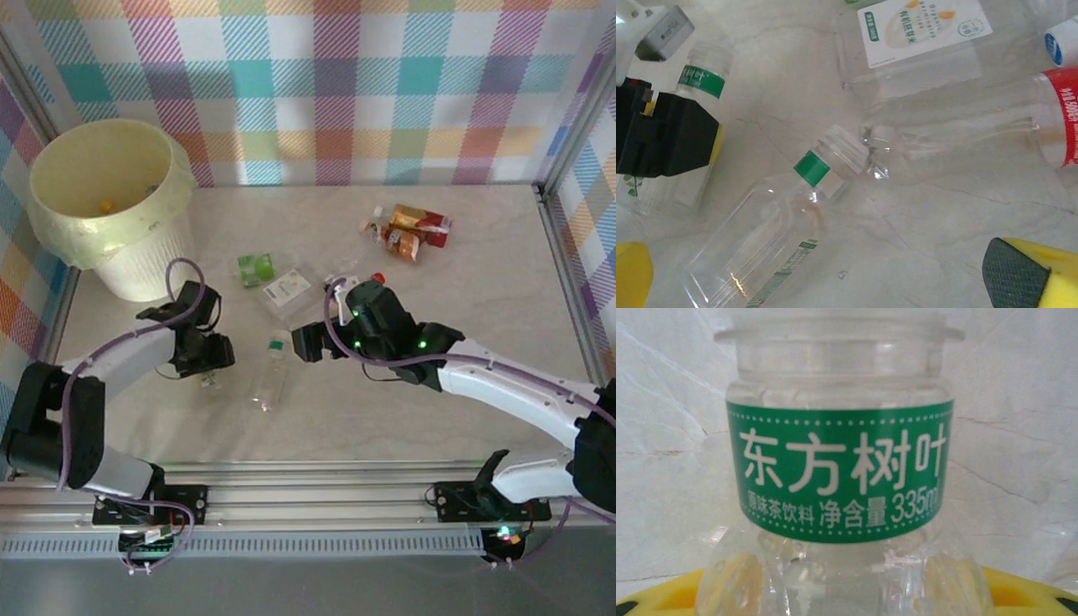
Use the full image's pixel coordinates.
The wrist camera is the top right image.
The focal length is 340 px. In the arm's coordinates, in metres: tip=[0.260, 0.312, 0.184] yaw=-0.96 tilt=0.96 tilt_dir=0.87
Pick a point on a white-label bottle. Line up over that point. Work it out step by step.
White-label bottle: at (927, 32)
Where the gripper would land: (900, 279)
Error right in the picture ≈ 0.048 m
Error up in the picture ≈ 0.164 m
Picture right, in the arm's axes = (cos(yaw), sin(yaw)) = (cos(-0.96), sin(-0.96)) = (0.574, -0.819)
Picture up, in the arm's axes = (-sin(yaw), cos(yaw)) = (0.819, 0.574)
Move = error right · picture right + error up · picture up = 0.048 · (0.574, -0.819) + 0.164 · (0.819, 0.574) = (0.162, 0.055) m
Goal = tip + move = (0.260, 0.312) + (0.162, 0.055) = (0.422, 0.367) m
Length of the move = √(0.162² + 0.055²) = 0.171 m
Already lined up (within 0.02 m)? 0.171 ≥ 0.02, so no
